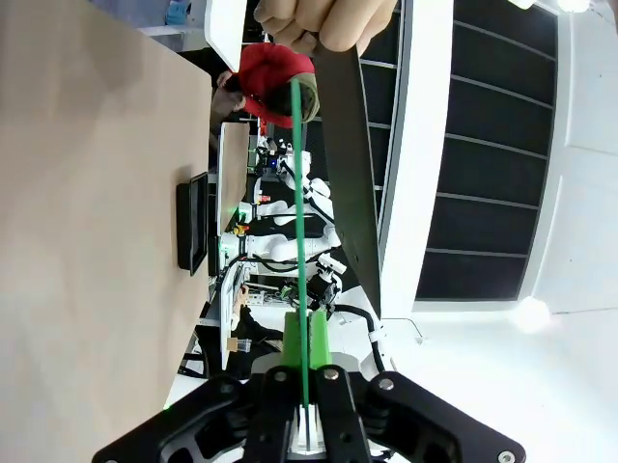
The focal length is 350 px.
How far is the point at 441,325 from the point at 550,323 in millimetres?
1979

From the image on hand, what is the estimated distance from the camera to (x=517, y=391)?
11.961ft

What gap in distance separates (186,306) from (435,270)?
205.59 inches

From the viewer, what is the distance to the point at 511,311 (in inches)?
215.80

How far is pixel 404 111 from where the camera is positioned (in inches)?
172.76

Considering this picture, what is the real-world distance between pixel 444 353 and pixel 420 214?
2025 mm

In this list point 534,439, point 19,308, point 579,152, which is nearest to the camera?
point 19,308

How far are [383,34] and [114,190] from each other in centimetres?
485.2

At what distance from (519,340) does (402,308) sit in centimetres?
202.6

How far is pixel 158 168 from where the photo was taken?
49.5cm

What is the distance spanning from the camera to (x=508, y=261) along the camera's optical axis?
5.437 m

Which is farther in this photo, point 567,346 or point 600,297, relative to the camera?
point 567,346

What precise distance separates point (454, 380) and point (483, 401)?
0.500 meters

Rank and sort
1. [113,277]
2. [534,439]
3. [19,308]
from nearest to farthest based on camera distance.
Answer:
[19,308] < [113,277] < [534,439]

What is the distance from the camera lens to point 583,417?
117.14 inches

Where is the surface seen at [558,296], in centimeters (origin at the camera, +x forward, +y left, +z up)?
(461.2, -406.0, -97.3)

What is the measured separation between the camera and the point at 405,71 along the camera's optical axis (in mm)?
4261

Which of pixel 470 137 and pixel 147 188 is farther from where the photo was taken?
pixel 470 137

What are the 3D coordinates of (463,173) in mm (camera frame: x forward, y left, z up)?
(4861, -2321, 957)

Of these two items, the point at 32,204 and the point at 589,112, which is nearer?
the point at 32,204

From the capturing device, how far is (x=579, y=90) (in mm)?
3917

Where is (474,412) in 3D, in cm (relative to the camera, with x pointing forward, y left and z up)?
(339.9, -193.1, -204.6)

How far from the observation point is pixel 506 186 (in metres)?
4.964
